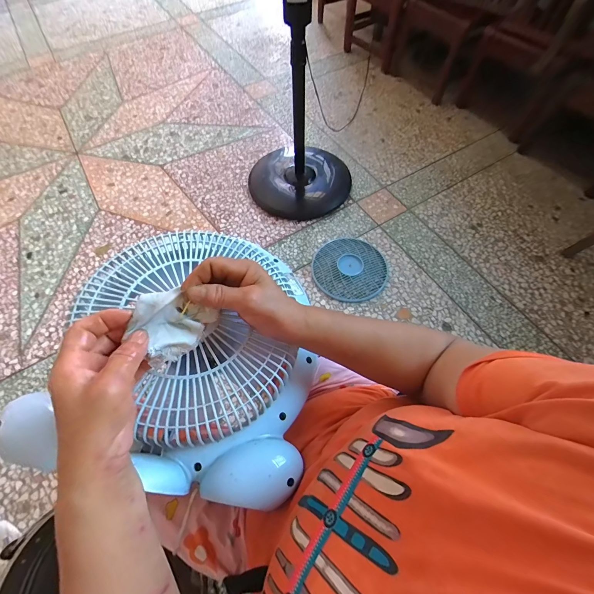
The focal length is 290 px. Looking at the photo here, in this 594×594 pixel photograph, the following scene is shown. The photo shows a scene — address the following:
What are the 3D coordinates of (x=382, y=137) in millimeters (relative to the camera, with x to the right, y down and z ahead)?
(384, -714, 1316)

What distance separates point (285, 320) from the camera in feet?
0.97

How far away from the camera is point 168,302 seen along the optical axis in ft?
0.92

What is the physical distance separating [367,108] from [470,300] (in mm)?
1048

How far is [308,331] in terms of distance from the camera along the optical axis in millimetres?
315

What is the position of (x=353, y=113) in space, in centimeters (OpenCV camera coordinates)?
(27.0, -88.5, 141.4)

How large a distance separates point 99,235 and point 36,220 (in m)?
0.29

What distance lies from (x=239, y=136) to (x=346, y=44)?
0.89 meters

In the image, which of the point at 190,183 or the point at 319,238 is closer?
the point at 319,238

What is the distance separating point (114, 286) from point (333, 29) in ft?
6.86

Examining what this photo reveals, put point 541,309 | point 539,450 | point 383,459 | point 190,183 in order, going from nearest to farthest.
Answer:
point 539,450 < point 383,459 < point 541,309 < point 190,183

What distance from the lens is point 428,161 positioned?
4.022ft

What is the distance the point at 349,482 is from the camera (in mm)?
259

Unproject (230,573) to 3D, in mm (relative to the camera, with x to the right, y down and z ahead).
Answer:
(-87, 362, 384)

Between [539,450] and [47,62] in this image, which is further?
[47,62]

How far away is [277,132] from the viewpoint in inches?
53.34

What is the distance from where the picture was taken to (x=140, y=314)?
0.877ft

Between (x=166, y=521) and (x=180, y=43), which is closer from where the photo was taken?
(x=166, y=521)

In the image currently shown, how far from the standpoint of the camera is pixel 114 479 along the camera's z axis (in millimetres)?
230

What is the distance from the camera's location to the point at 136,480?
0.839 feet

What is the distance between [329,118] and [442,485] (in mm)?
1556

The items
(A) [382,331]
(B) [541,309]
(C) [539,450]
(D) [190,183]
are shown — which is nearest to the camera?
(C) [539,450]

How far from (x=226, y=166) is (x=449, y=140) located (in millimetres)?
977
